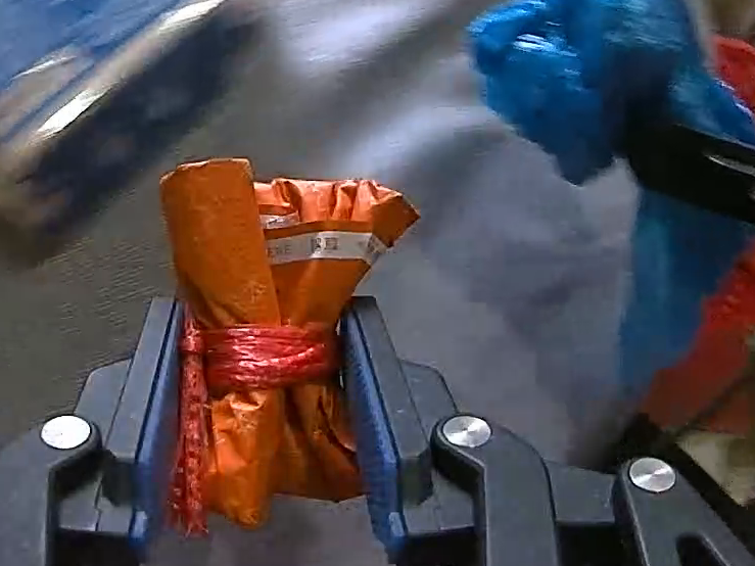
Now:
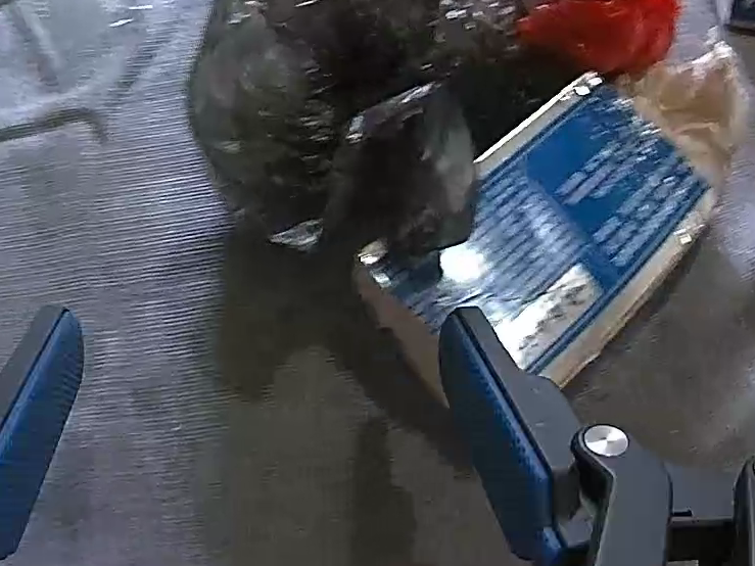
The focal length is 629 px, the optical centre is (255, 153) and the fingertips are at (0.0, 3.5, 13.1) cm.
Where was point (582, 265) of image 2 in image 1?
[59, 49]
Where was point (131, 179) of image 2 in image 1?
out of view
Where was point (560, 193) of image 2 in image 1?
out of view
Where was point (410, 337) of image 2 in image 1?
out of view
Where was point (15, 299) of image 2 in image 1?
out of view
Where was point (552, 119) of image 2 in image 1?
out of view
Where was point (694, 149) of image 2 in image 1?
out of view
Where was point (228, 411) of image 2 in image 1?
out of view
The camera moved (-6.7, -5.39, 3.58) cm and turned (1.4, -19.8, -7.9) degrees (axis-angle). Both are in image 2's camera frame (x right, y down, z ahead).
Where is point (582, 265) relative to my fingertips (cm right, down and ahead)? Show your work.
Same point in image 1: (59, 49)
Lens distortion: too large to triangulate
Depth by eye ≈ 13.6 cm
Right of the camera ≈ 7.9 cm
Down from the camera ≈ 2.7 cm
From the fingertips = (right, down, depth) − fingertips = (7.9, 2.7, 13.6) − (0.0, 3.5, 13.1) = (7.9, -0.8, 0.5) cm
Between the fingers? no
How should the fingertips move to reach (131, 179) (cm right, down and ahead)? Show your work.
Same point in image 1: out of view, so can't triangulate
Depth by eye ≈ 19.9 cm
Right of the camera = (x − centre x) × depth ÷ focal length = (131 − 255) × 19.9 ÷ 629 = -3.9 cm
Down from the camera = (y − centre y) × depth ÷ focal length = (179 − 153) × 19.9 ÷ 629 = 0.8 cm
From the fingertips = (right, down, depth) − fingertips = (-3.9, 0.8, 19.9) − (0.0, 3.5, 13.1) = (-3.9, -2.7, 6.8) cm
Between the fingers? no
